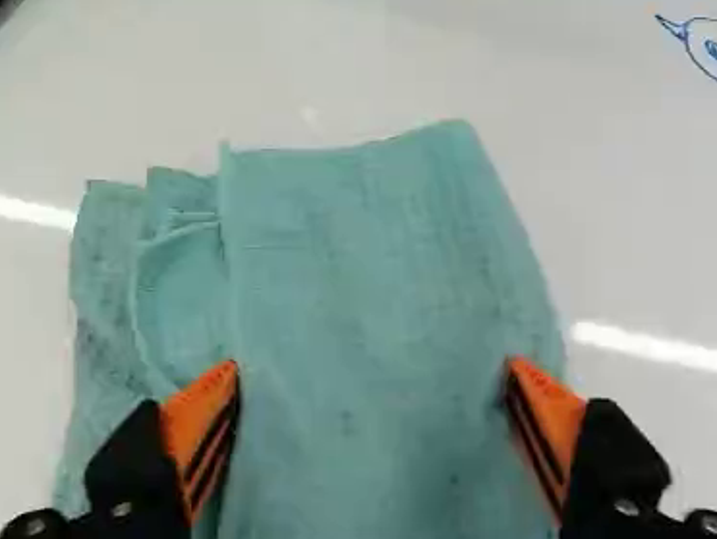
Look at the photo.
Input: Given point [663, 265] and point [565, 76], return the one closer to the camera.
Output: Point [663, 265]
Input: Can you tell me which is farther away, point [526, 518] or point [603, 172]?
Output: Point [603, 172]
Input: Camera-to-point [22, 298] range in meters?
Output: 0.223 meters
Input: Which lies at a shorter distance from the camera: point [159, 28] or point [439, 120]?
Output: Point [439, 120]
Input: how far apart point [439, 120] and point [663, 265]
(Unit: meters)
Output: 0.141 meters
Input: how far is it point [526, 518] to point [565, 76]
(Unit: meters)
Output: 0.250 meters
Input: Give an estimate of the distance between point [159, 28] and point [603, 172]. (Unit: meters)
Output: 0.291 meters
